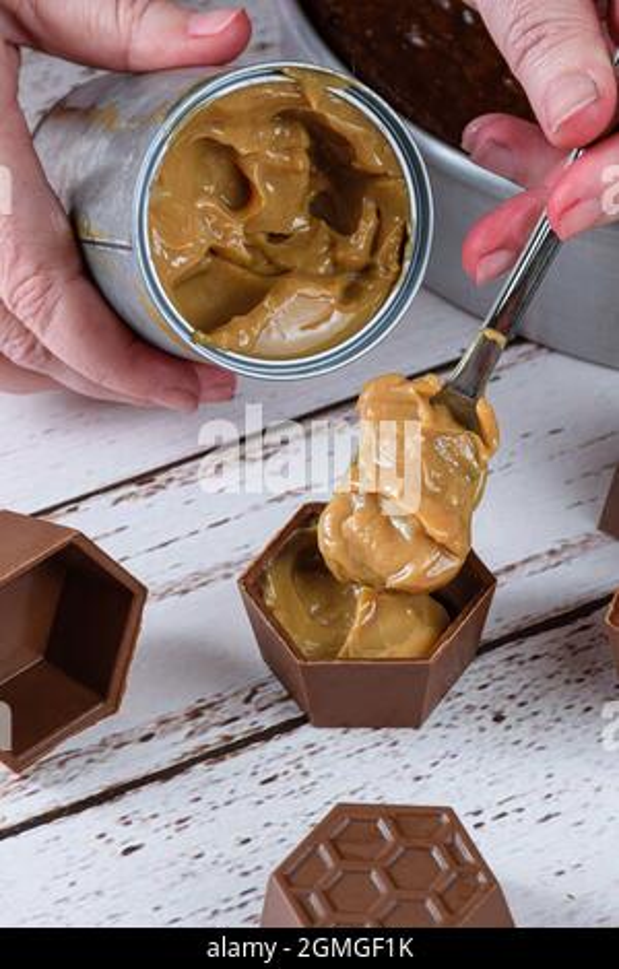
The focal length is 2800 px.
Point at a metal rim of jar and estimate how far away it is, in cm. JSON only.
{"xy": [413, 250], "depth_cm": 70.1}
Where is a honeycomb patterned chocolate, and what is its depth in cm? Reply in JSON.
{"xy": [386, 875], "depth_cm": 63.3}
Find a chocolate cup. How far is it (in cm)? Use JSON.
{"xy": [374, 677], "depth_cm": 67.7}
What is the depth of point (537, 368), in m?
0.787
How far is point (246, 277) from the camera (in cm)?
71.3
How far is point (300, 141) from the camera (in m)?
0.701
